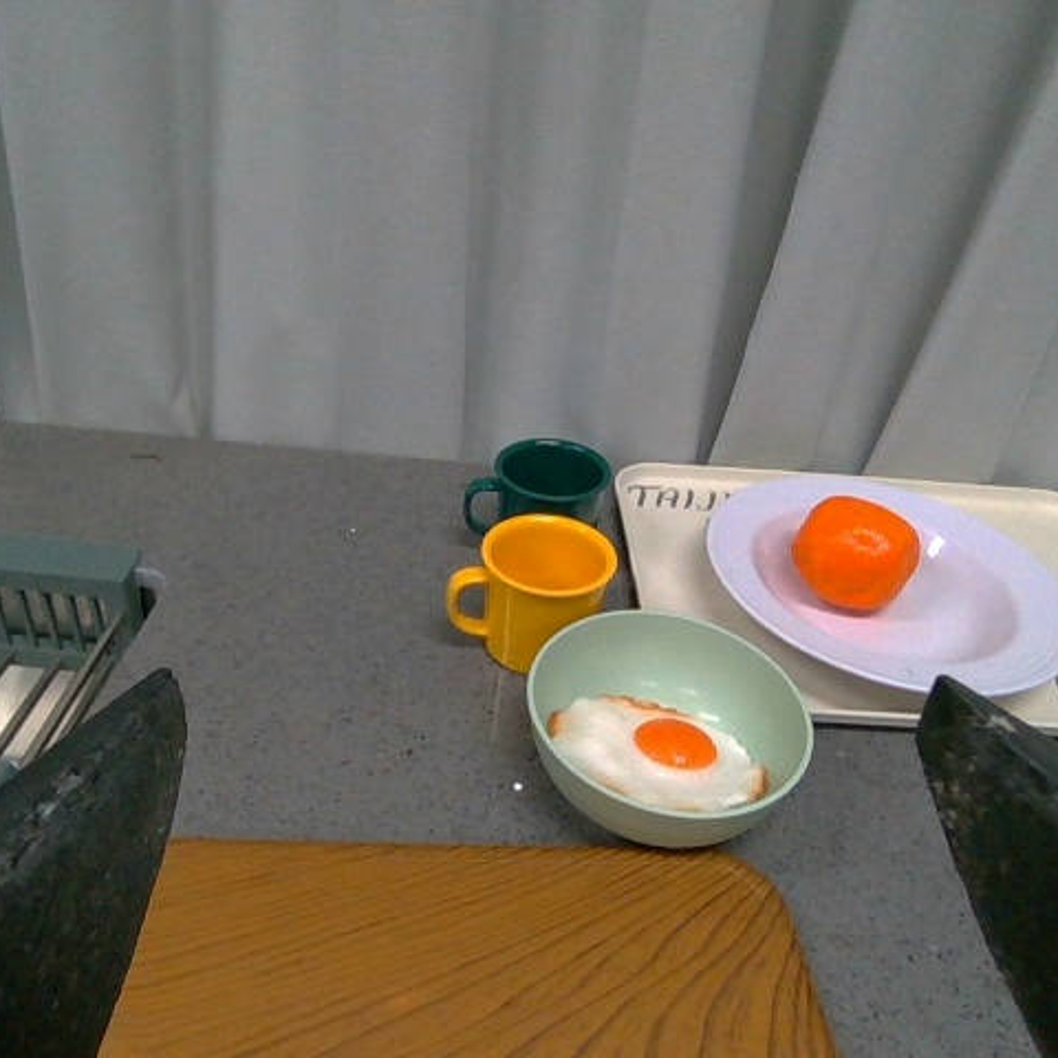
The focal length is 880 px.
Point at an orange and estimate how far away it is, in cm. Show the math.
Position in the image: (856, 552)
Edges: (803, 520), (904, 588)
Apparent size = √((904 - 803)² + (588 - 520)²) = 122 px
Physical size ≈ 7.3 cm
Depth = focal length × physical size / apparent size = 880 × 7.3 / 122 = 52.7 cm
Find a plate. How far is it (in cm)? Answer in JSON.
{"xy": [984, 638], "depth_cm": 55.8}
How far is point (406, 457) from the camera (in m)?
0.73
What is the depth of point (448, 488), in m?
0.69
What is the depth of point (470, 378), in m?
0.69
